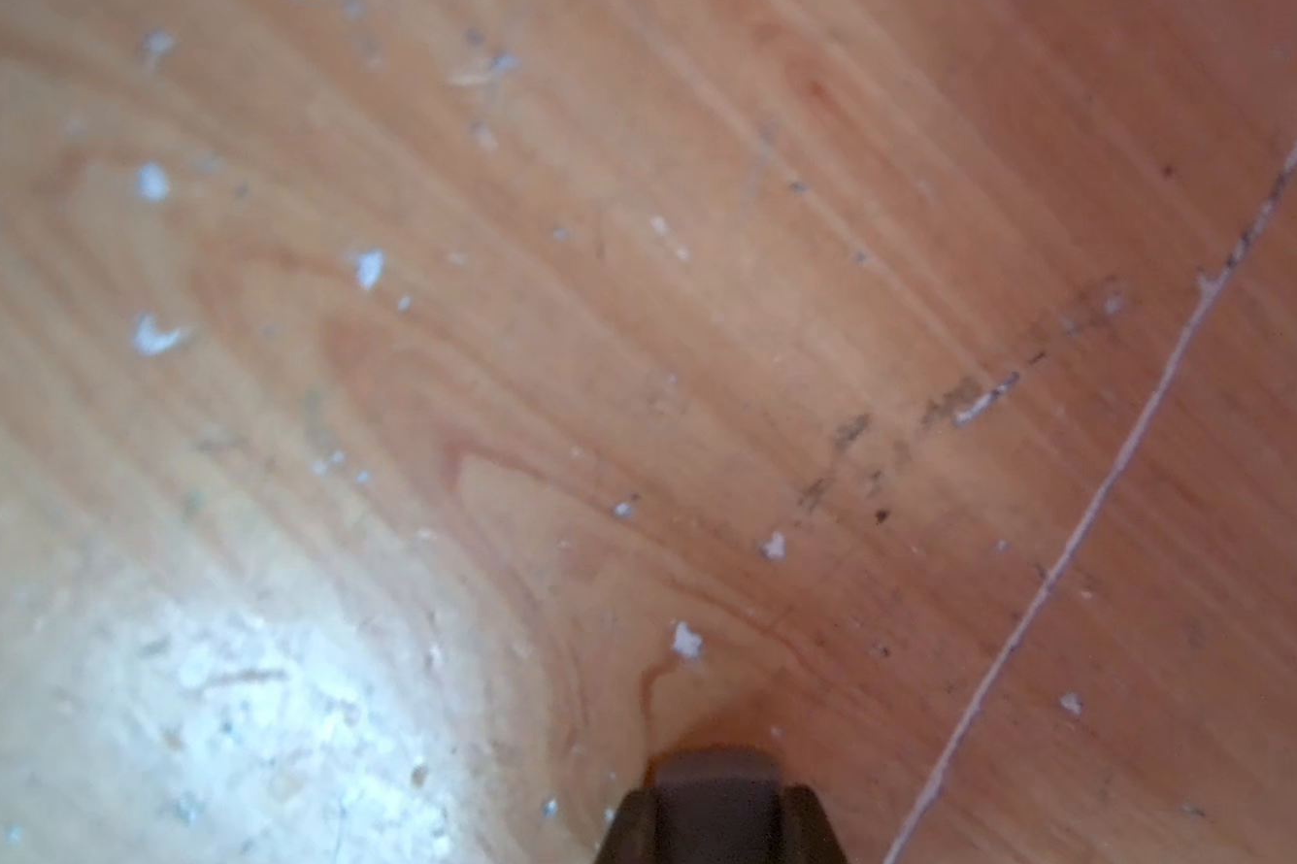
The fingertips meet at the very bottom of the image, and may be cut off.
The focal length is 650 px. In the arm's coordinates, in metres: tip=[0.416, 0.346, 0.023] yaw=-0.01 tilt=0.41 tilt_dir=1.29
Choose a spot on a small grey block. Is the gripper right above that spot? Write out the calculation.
Small grey block: at (716, 819)
Spot straight below the gripper: (725, 828)
Offset right in the image ≈ -0.001 m
Offset up in the image ≈ 0.002 m
Image right, in the arm's axes = (cos(yaw), sin(yaw)) = (cos(-0.01), sin(-0.01)) = (1.000, -0.010)
Image up, in the arm's axes = (-sin(yaw), cos(yaw)) = (0.010, 1.000)
Move = offset right * image right + offset up * image up = -0.001 * (1.000, -0.010) + 0.002 * (0.010, 1.000) = (-0.001, 0.002) m
Target = tip + move = (0.416, 0.346) + (-0.001, 0.002) = (0.415, 0.348) m
Distance to move = sqrt((-0.001)^2 + 0.002^2) = 0.002 m
Lined up (within 0.02 m)? 0.002 < 0.02, so yes
